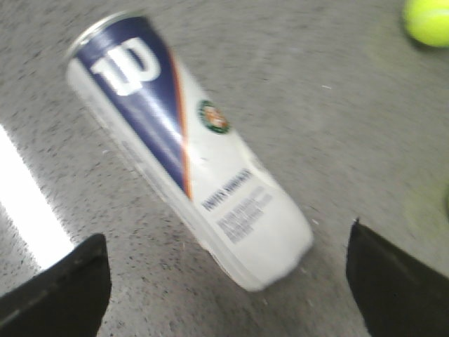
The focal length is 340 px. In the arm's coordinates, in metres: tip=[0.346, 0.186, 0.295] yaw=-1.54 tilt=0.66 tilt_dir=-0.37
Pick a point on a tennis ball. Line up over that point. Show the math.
Tennis ball: at (426, 17)
Spot straight below the gripper: (168, 250)
Error right in the image ≈ 0.231 m
Error up in the image ≈ 0.209 m
Image right, in the arm's axes = (cos(yaw), sin(yaw)) = (cos(-1.54), sin(-1.54)) = (0.031, -1.000)
Image up, in the arm's axes = (-sin(yaw), cos(yaw)) = (1.000, 0.031)
Move = error right × image right + error up × image up = 0.231 × (0.031, -1.000) + 0.209 × (1.000, 0.031) = (0.216, -0.225) m
New position = tip + move = (0.346, 0.186) + (0.216, -0.225) = (0.562, -0.039) m
Distance to move = √(0.216² + (-0.225)²) = 0.312 m
Lined up to begin with (within 0.02 m)? 0.312 ≥ 0.02, so no
